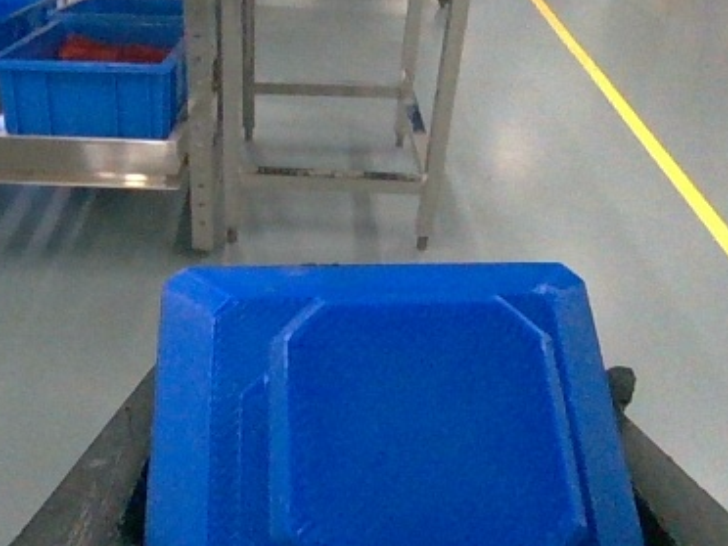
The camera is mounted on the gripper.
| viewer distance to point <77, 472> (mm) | 73 |
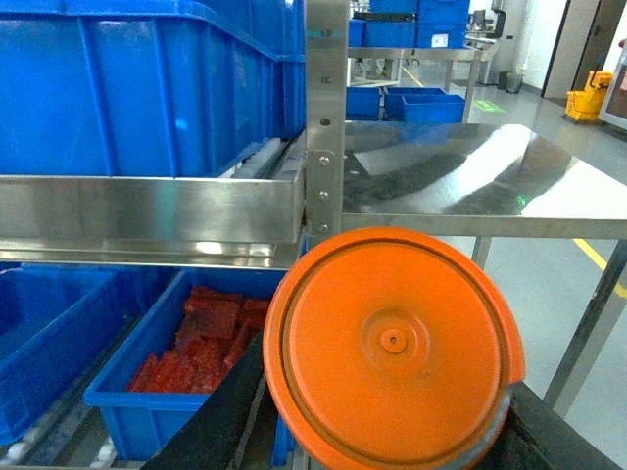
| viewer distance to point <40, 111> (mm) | 374 |
